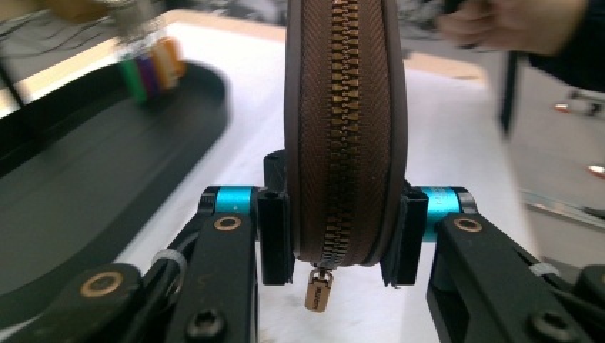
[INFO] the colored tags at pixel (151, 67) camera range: 0.313 meters.
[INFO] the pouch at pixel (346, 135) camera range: 0.075 meters.
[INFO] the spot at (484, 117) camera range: 0.369 meters.
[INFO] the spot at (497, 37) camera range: 0.308 meters.
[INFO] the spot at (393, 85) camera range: 0.076 meters.
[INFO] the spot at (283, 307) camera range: 0.191 meters.
